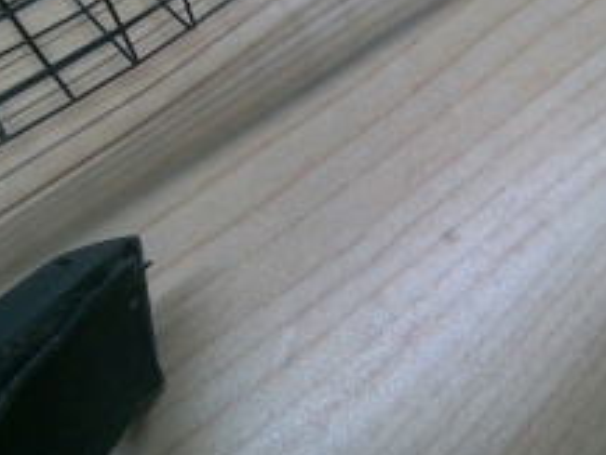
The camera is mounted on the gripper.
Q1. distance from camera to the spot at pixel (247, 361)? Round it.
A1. 10 cm.

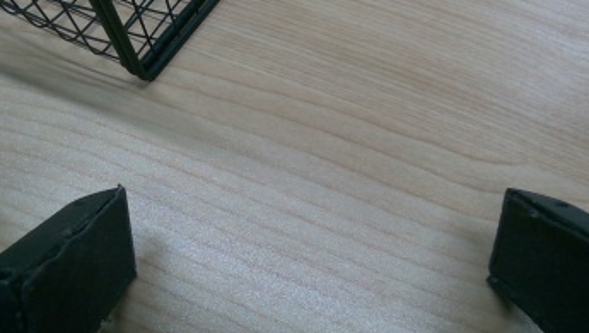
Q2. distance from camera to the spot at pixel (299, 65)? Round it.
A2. 13 cm.

